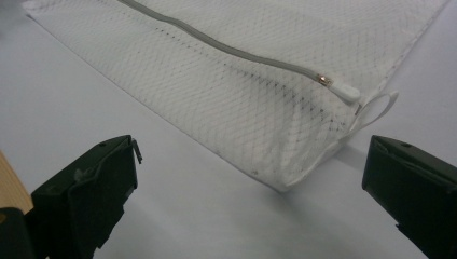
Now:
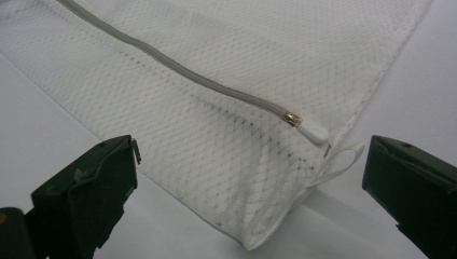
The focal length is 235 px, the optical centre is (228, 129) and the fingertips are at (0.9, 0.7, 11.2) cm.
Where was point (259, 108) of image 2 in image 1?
[291, 71]
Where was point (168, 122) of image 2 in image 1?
[204, 88]
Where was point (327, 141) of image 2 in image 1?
[357, 101]
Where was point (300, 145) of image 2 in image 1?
[331, 102]
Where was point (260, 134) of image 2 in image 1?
[292, 94]
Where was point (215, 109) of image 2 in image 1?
[247, 75]
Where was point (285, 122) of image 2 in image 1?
[316, 82]
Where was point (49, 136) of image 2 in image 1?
[96, 101]
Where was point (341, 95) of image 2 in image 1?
[372, 60]
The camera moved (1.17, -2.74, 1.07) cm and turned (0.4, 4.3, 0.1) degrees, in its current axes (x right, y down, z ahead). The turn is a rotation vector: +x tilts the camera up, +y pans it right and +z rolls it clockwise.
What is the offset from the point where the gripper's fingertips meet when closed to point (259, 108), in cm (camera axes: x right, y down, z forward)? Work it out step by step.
Same point in image 1: (291, 71)
Lens distortion: small
Corrected for the turn = (291, 71) rotated by (-0.4, -4.3, -0.1) degrees = (272, 74)
Parallax in y = 74 - 108 = -34 px
Pixels from centre = 74 - 129 = -55 px
Depth = (focal length * move down - pixels from centre * move ahead) / parallax = (235 * (-2.74) - (-55) * 1.07) / (-34) = (-643.9 - (-58.85)) / (-34) = -585.05 / (-34) = 17.2 cm
Right of the camera = (x - centre x) * depth / focal length = (259 - 228) * 17.2 / 235 = 2.3 cm
Down from the camera = (y - centre y) * depth / focal length = (108 - 129) * 17.2 / 235 = -1.5 cm
Offset = (right, down, depth) - fingertips = (2.3, -1.5, 17.2) - (0.9, 0.7, 11.2) = (1.4, -2.2, 6.0) cm
If I closed now, would that point be between the fingertips? no
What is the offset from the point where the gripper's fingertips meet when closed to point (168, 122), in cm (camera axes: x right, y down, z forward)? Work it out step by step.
Same point in image 1: (204, 88)
Lens distortion: small
Corrected for the turn = (204, 88) rotated by (-0.4, -4.3, -0.1) degrees = (186, 89)
Parallax in y = 89 - 122 = -33 px
Pixels from centre = 89 - 129 = -40 px
Depth = (focal length * move down - pixels from centre * move ahead) / parallax = (235 * (-2.74) - (-40) * 1.07) / (-33) = (-643.9 - (-42.8)) / (-33) = -601.1 / (-33) = 18.2 cm
Right of the camera = (x - centre x) * depth / focal length = (168 - 228) * 18.2 / 235 = -4.6 cm
Down from the camera = (y - centre y) * depth / focal length = (122 - 129) * 18.2 / 235 = -0.5 cm
Offset = (right, down, depth) - fingertips = (-4.6, -0.5, 18.2) - (0.9, 0.7, 11.2) = (-5.5, -1.2, 7.0) cm
If I closed now, would that point be between the fingertips? no
